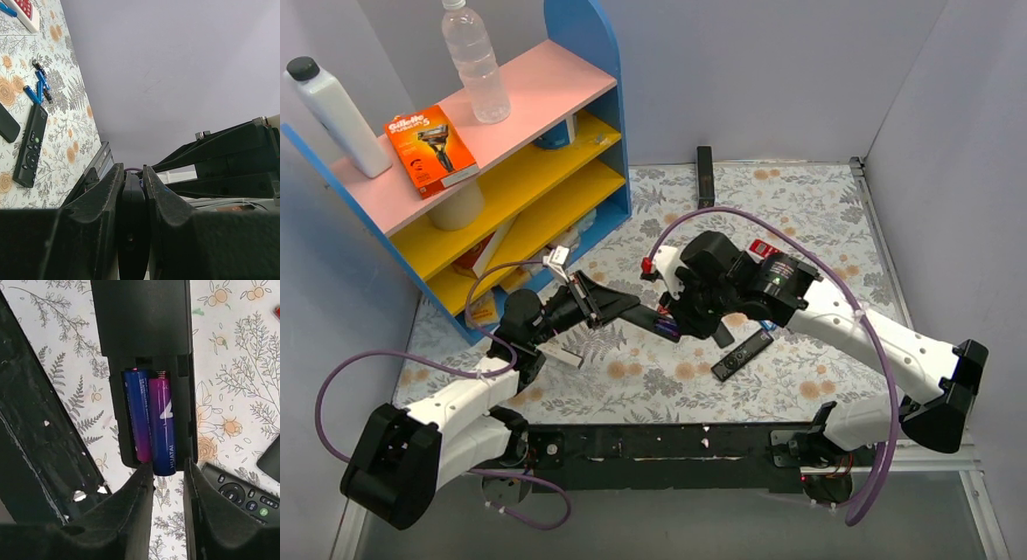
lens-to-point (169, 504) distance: 370 millimetres
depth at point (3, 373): 368 millimetres
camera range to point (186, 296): 123 millimetres
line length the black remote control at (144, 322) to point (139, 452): 58 millimetres
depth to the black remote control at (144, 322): 129 millimetres
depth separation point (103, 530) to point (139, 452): 77 millimetres
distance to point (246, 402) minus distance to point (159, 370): 198 millimetres
